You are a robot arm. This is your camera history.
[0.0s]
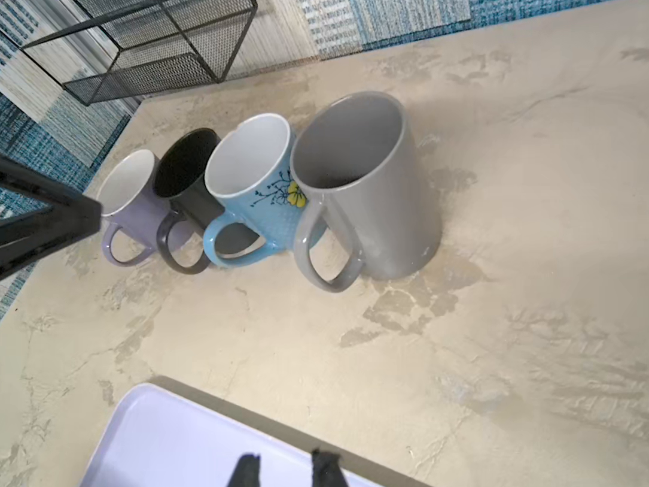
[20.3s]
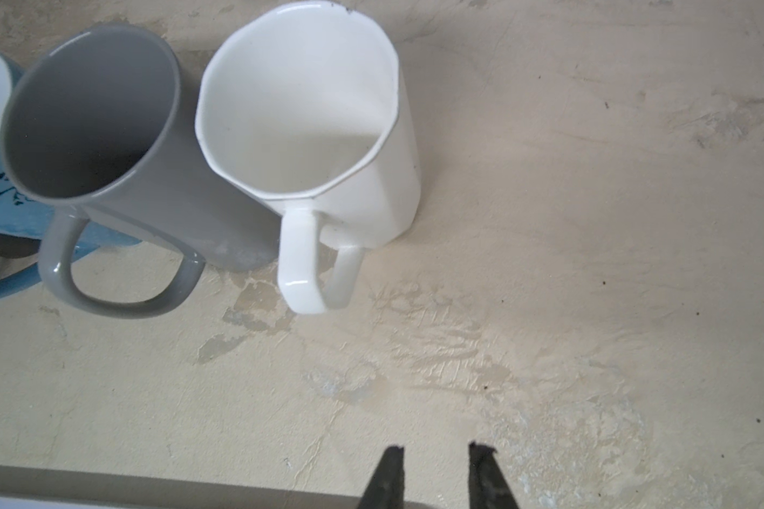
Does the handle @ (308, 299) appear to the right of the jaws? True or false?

false

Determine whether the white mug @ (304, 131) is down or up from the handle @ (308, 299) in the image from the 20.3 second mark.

up

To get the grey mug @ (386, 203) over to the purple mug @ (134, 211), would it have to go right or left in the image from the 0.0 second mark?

left

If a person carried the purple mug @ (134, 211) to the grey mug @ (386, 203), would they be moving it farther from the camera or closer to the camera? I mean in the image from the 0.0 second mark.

closer

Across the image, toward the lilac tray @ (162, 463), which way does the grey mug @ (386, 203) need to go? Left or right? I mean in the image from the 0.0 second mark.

left

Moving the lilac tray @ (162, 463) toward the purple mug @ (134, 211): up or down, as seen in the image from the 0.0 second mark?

up

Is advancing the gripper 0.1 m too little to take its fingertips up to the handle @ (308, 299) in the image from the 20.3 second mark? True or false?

false

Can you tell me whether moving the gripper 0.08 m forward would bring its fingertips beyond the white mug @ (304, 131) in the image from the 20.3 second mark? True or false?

false

